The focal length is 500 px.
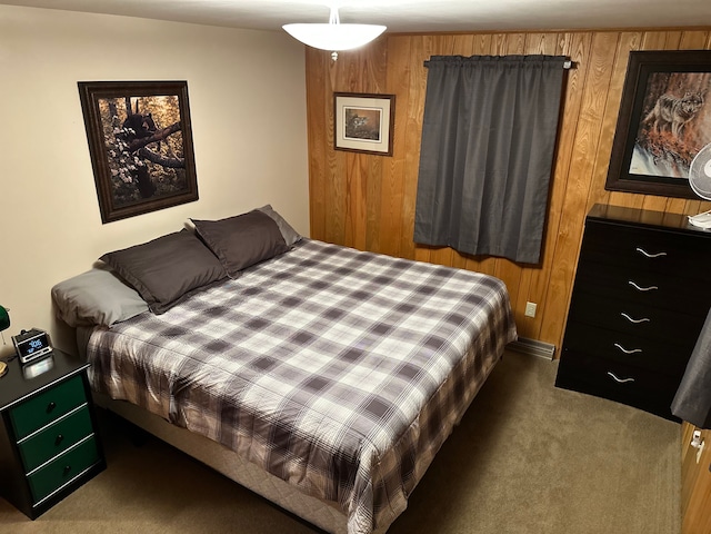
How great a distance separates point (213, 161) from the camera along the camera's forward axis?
333 centimetres

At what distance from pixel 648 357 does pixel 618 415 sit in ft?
1.25

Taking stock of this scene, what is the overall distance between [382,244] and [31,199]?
2.39m

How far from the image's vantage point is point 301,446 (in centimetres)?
184

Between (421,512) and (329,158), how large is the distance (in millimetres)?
2713

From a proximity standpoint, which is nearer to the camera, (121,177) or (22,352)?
(22,352)

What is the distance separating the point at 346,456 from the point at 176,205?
6.75 ft

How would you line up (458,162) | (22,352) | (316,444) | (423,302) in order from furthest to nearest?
(458,162) > (423,302) > (22,352) > (316,444)

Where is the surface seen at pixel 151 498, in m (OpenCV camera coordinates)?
(-0.95, 1.08, 2.32)

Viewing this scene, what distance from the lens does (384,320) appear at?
2529 millimetres

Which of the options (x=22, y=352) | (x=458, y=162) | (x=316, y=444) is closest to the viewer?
(x=316, y=444)

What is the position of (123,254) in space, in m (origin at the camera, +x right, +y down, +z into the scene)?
(-1.26, -0.07, 2.71)

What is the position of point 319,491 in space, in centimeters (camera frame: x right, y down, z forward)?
(-13, 82, 183)

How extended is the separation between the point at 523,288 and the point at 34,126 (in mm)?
3038

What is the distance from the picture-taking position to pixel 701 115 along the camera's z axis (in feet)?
8.77

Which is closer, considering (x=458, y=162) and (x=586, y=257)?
(x=586, y=257)

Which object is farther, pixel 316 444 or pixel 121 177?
pixel 121 177

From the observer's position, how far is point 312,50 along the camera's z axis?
12.5 feet

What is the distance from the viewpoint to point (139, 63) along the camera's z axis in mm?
2781

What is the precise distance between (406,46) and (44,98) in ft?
7.25

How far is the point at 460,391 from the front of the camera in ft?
7.70

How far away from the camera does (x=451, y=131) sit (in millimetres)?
3359

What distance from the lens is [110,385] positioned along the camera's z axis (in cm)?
243
